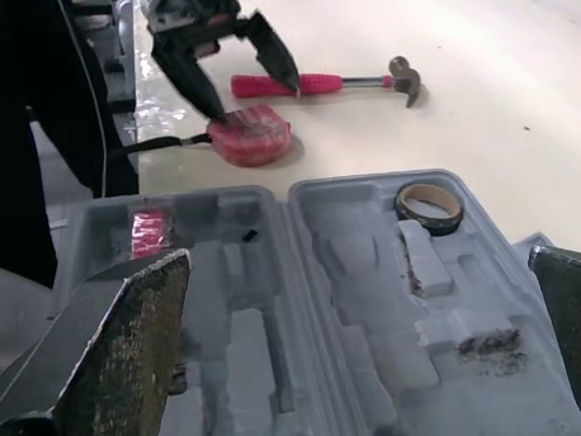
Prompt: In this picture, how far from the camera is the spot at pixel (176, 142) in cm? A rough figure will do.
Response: 39 centimetres.

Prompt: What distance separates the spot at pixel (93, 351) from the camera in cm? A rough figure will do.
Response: 6 centimetres.

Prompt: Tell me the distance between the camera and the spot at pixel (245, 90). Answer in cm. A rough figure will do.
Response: 44 centimetres.

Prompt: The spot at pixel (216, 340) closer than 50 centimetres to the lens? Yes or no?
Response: Yes.

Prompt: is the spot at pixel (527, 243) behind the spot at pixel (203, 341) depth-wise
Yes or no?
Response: Yes.

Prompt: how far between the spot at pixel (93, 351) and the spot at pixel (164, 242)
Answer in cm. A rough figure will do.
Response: 23 centimetres.

